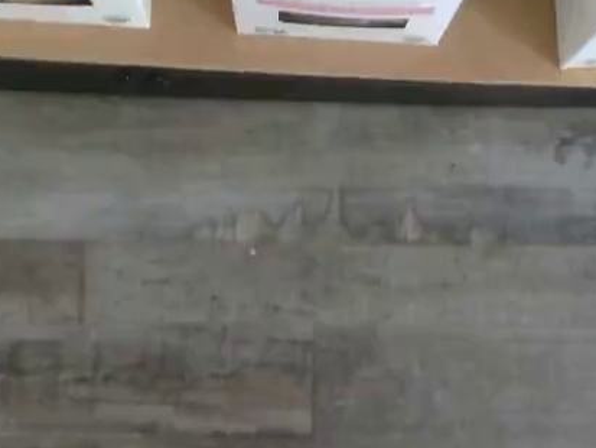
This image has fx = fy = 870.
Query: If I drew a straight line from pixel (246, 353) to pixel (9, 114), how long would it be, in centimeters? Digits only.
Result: 21.9
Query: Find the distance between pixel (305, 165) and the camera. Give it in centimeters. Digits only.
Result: 58.9
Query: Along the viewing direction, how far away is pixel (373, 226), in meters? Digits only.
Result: 0.584
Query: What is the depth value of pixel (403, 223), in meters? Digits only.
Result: 0.584
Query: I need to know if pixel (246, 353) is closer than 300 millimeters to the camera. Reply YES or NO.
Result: NO
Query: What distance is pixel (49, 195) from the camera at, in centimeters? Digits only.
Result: 58.3
